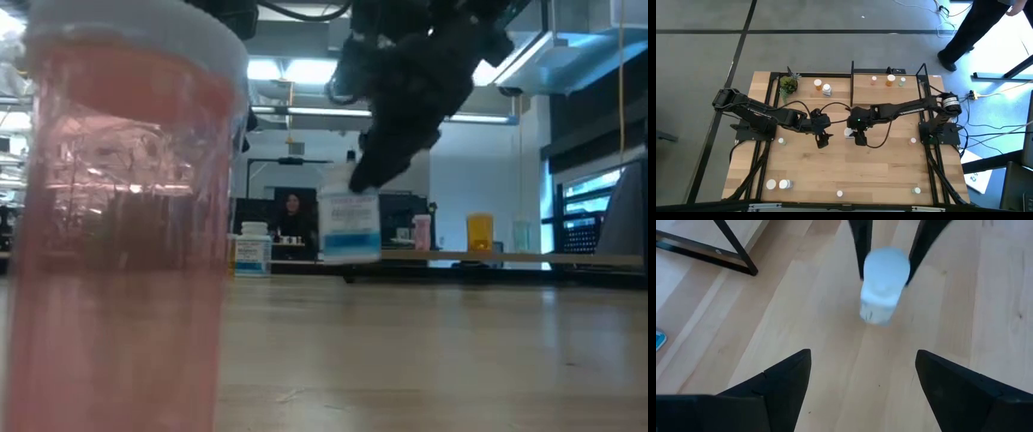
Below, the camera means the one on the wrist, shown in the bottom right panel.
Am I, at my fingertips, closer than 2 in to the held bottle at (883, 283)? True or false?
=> False
